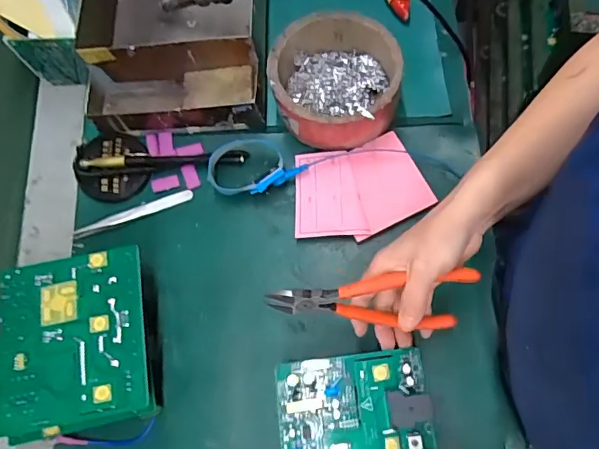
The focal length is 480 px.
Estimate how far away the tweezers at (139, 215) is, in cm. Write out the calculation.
Edges: (73, 235), (193, 193)
Actual span across the view ≈ 11.9 cm
Span in pixels = √((193 - 73)² + (235 - 193)²) = 127 px
Depth = focal length × actual span / span in pixels = 480 × 11.9 / 127 = 45.0 cm
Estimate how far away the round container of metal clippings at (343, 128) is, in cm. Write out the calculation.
Edges: (334, 11), (334, 150)
Actual span across the view ≈ 13.5 cm
Span in pixels = 150 - 11 = 139 px
Depth = focal length × actual span / span in pixels = 480 × 13.5 / 139 = 46.6 cm
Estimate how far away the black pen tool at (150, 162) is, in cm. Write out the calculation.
Edges: (73, 166), (248, 158)
Actual span across the view ≈ 16.7 cm
Span in pixels = √((248 - 73)² + (166 - 158)²) = 175 px
Depth = focal length × actual span / span in pixels = 480 × 16.7 / 175 = 45.8 cm
